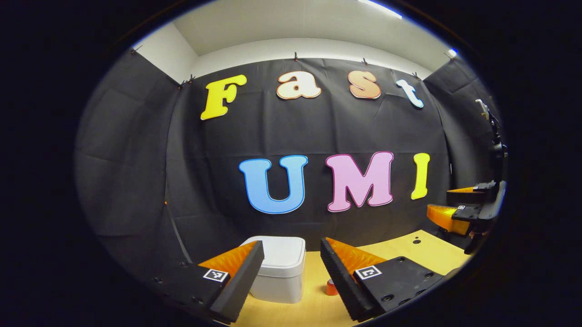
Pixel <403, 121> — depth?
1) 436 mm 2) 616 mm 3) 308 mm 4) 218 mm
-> 2) 616 mm
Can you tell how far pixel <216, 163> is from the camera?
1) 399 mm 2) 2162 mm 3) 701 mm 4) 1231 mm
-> 3) 701 mm
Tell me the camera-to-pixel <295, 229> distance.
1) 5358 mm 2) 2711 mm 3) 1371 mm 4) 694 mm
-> 4) 694 mm
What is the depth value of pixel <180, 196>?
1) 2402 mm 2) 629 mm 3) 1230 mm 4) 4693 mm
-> 2) 629 mm
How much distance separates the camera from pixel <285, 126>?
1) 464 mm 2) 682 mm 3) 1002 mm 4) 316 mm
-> 2) 682 mm
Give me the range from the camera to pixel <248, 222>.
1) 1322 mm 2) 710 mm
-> 2) 710 mm
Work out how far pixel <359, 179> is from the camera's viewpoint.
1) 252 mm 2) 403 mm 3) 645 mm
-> 3) 645 mm
